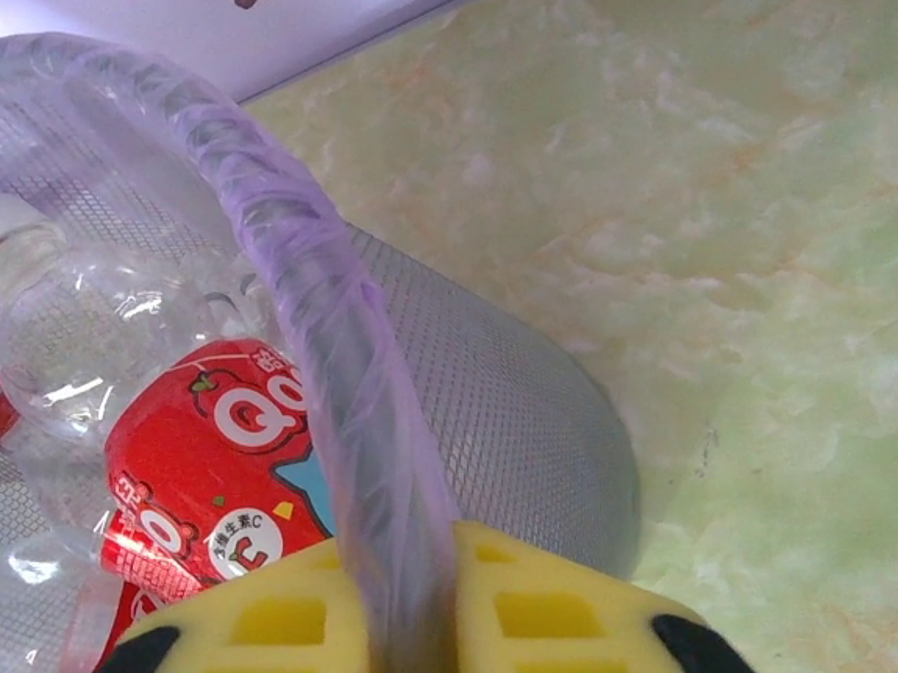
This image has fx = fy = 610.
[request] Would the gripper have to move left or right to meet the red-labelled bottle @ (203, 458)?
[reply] My answer: left.
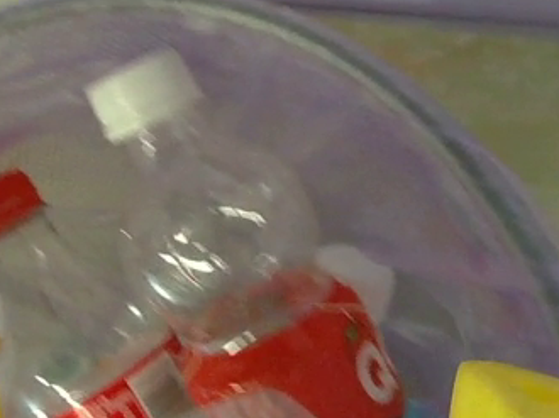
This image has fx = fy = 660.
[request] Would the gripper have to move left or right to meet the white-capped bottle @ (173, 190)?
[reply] My answer: left.
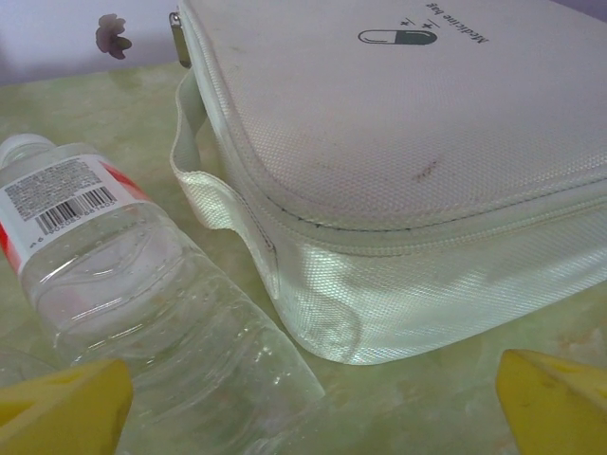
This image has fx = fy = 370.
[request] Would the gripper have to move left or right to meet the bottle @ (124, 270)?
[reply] My answer: left.
